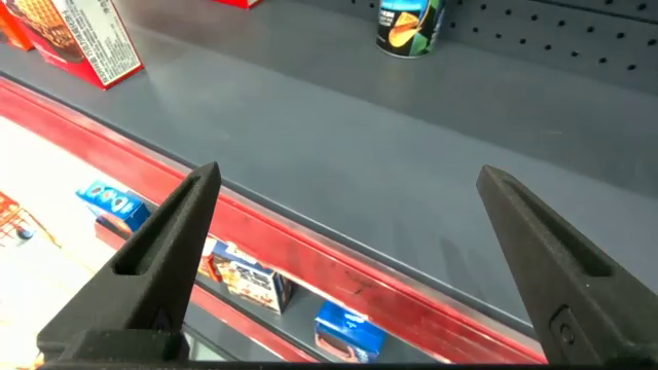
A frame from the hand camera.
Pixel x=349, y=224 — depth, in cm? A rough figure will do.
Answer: Around 25 centimeters
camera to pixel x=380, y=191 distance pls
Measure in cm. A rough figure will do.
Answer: Around 27 centimeters
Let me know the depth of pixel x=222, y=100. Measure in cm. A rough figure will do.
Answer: Around 32 centimeters
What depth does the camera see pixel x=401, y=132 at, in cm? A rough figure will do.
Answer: Around 30 centimeters
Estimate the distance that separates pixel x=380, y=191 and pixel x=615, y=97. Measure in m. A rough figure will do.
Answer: Around 0.28 meters
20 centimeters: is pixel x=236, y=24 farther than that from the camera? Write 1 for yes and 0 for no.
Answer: 1
